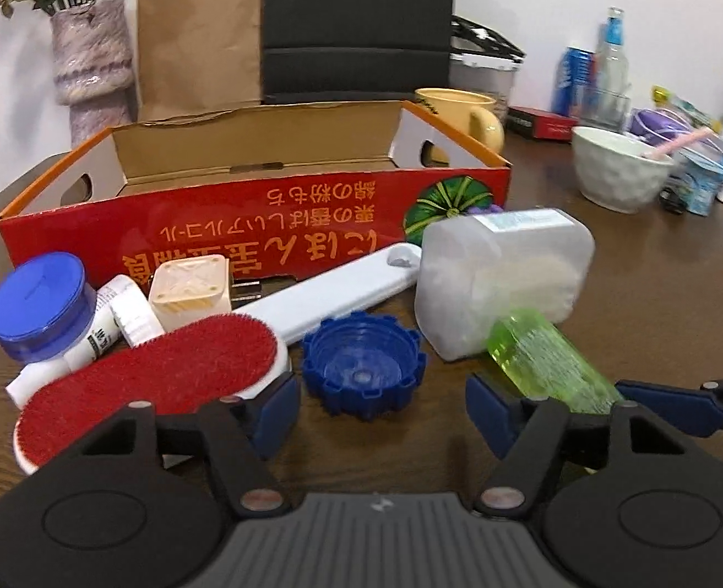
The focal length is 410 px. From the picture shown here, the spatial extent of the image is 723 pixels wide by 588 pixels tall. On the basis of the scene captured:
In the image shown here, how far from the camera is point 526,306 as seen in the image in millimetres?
183

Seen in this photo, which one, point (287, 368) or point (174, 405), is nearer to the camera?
point (174, 405)

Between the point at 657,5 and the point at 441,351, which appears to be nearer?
the point at 441,351

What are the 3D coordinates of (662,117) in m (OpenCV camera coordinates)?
(0.443, -0.260, 0.445)

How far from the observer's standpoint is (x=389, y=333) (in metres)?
0.182

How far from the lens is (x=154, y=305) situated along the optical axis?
178mm

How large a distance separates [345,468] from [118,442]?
9.2 cm

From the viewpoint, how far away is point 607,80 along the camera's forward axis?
1.836 ft

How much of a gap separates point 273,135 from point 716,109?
3.223 feet

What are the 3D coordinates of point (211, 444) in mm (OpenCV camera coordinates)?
(-32, 32, 80)

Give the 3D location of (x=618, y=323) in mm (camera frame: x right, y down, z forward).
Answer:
(160, 20, 220)

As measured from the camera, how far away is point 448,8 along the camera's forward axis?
1.439 feet

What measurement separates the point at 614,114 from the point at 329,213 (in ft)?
1.862

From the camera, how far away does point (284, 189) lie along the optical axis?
208mm

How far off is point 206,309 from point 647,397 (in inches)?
7.85

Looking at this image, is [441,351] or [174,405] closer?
[174,405]

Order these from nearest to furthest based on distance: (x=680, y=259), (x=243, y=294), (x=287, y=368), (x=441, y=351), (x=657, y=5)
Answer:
(x=287, y=368)
(x=441, y=351)
(x=243, y=294)
(x=680, y=259)
(x=657, y=5)

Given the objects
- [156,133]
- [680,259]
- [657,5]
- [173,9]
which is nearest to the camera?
[680,259]

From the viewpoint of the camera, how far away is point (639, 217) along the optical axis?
0.355m

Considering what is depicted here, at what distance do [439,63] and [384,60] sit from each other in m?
0.076

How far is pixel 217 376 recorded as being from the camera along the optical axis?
0.498 feet

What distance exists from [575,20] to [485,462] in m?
0.749

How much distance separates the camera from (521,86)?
0.618 meters
